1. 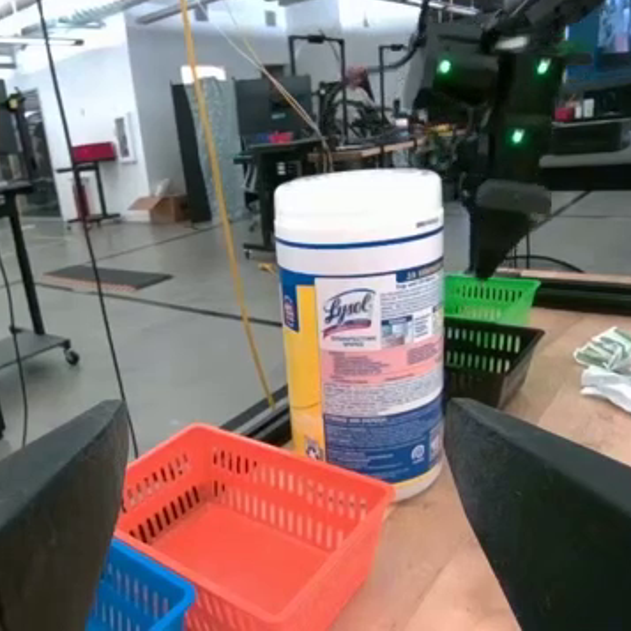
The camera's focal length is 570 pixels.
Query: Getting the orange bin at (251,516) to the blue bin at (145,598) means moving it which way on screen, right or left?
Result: Left
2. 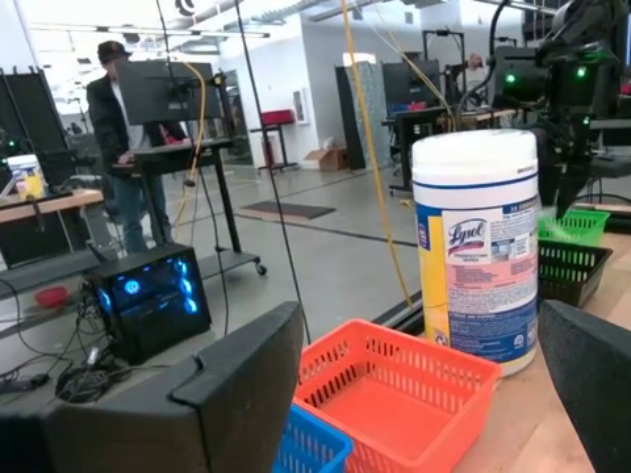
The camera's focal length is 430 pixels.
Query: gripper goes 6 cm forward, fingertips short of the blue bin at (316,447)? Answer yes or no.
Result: Yes
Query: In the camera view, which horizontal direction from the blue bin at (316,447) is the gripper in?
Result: Right
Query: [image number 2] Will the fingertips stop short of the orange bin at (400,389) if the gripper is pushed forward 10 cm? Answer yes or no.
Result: Yes
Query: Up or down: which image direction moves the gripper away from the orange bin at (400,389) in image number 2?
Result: Up
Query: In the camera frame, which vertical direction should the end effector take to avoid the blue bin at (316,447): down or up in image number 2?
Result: Up
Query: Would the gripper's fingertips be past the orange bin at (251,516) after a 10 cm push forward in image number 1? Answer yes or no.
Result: No
